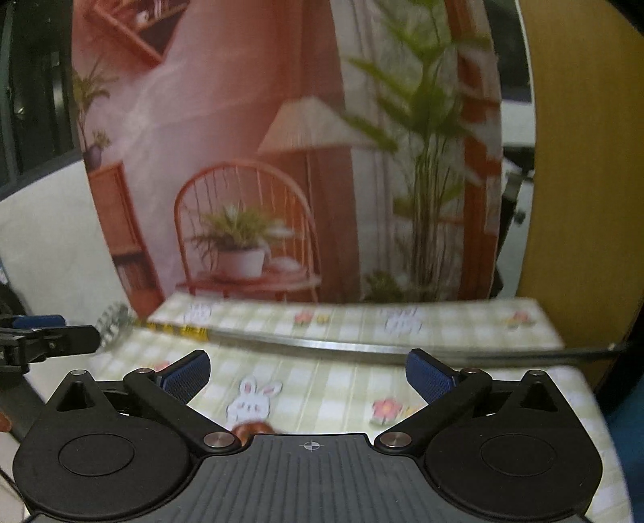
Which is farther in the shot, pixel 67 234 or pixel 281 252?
pixel 67 234

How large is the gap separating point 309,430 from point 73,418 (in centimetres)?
38.3

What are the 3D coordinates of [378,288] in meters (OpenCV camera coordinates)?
(0.194, 0.021, 0.829)

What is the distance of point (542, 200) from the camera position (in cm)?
46.4

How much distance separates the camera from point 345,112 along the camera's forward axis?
61.5cm

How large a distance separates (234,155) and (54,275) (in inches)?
47.29

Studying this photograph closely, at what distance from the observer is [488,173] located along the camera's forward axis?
0.620m

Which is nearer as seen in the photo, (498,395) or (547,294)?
(498,395)

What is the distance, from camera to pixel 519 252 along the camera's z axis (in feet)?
3.165

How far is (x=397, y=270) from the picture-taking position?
0.793m

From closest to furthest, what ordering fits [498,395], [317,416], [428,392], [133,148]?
1. [498,395]
2. [428,392]
3. [317,416]
4. [133,148]

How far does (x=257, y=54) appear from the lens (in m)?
0.564

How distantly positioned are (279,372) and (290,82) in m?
0.626

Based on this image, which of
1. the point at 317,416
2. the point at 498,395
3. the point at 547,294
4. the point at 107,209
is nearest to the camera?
the point at 498,395

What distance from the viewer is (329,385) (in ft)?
1.508

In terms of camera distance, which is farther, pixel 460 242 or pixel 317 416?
pixel 460 242

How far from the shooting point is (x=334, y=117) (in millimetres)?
624

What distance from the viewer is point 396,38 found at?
19.74 inches

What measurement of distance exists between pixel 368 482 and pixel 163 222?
919mm

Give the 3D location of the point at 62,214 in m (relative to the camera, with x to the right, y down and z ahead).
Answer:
(-1.174, -0.316, 1.049)

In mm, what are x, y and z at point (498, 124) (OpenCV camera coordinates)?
(459, -382, 553)

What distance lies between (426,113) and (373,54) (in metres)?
0.185

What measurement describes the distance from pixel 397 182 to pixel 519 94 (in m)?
0.889
